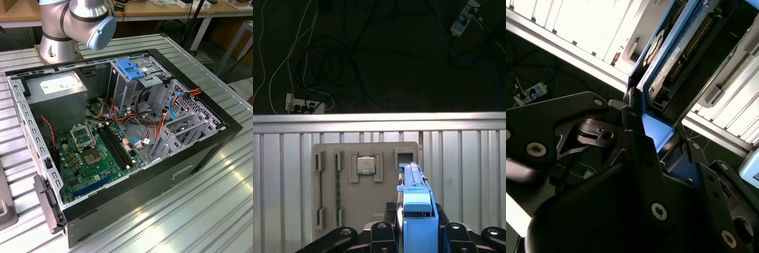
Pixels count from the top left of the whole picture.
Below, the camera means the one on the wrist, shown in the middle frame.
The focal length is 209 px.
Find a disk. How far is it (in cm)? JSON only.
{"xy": [412, 182], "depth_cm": 16.6}
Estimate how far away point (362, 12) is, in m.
1.24
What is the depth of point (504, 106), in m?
1.28
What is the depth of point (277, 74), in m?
1.24
